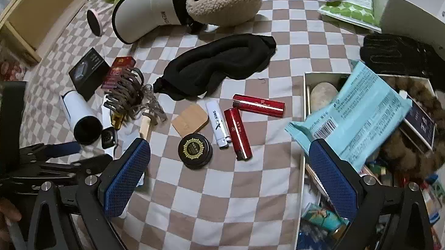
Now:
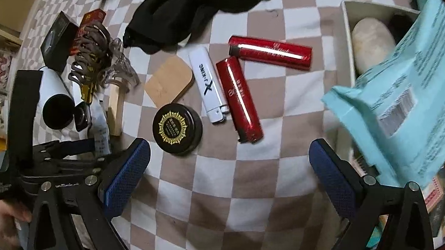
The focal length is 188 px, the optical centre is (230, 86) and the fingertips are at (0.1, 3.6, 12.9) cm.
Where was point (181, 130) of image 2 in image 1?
[200, 150]
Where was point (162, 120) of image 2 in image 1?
[186, 143]
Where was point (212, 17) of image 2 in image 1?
[222, 80]
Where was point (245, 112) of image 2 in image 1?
[241, 141]
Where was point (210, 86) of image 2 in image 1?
[219, 124]
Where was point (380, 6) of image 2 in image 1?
[331, 74]
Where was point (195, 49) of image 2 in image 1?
[210, 100]
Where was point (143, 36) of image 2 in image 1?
[175, 88]
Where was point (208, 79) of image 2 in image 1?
[219, 120]
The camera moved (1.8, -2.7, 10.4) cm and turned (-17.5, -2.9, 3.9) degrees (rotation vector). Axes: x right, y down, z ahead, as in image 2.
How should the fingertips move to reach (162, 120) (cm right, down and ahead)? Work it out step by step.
Match in image 1: (186, 143)
Lens distortion: small
With the camera's turn undone = (186, 143) rotated by (17.5, 2.9, -3.9) degrees = (200, 86)
Parallax in x = 200 - 162 = 38 px
Pixels from centre = 200 - 230 = -30 px
Depth = (focal length * move right - pixels from centre * move ahead) / parallax = (188 * 1.8 - (-30) * 10.4) / 38 = (338.4 - (-312)) / 38 = 650.4 / 38 = 17.1 cm
Right of the camera ~ -6.6 cm
Down from the camera ~ 3.3 cm
From the fingertips = (right, down, depth) - fingertips = (-6.6, 3.3, 17.1) - (0.1, 3.6, 12.9) = (-6.7, -0.3, 4.2) cm
Between the fingers? no
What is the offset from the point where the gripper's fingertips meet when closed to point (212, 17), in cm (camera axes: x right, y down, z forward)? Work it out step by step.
Match in image 1: (222, 80)
Lens distortion: small
With the camera's turn undone = (222, 80) rotated by (17.5, 2.9, -3.9) degrees = (229, 20)
Parallax in x = 229 - 212 = 17 px
Pixels from centre = 229 - 230 = -1 px
Depth = (focal length * move right - pixels from centre * move ahead) / parallax = (188 * 1.8 - (-1) * 10.4) / 17 = (338.4 - (-10.4)) / 17 = 348.8 / 17 = 20.5 cm
Right of the camera ~ -2.1 cm
Down from the camera ~ -7.9 cm
From the fingertips = (right, down, depth) - fingertips = (-2.1, -7.9, 20.5) - (0.1, 3.6, 12.9) = (-2.2, -11.5, 7.6) cm
Between the fingers? no
